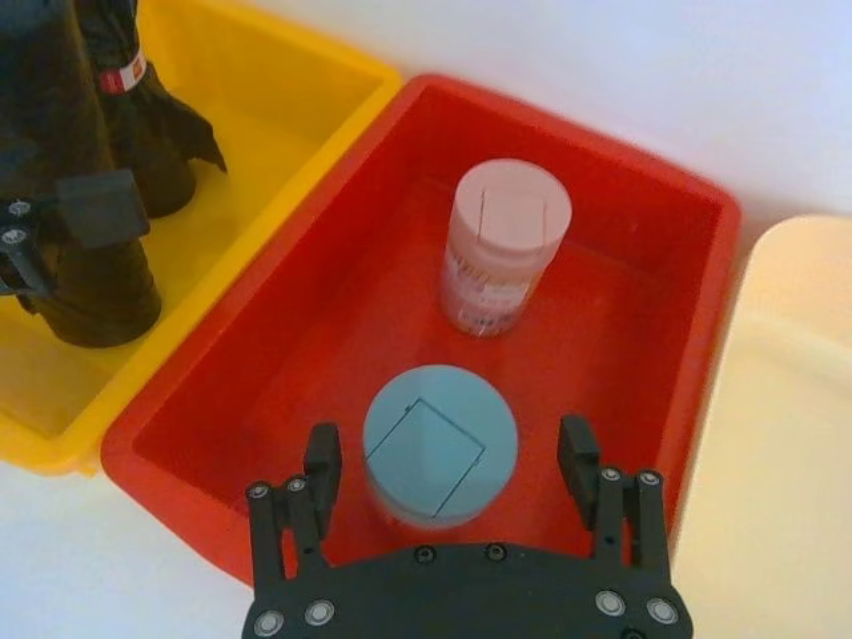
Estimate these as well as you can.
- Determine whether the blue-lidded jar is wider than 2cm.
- yep
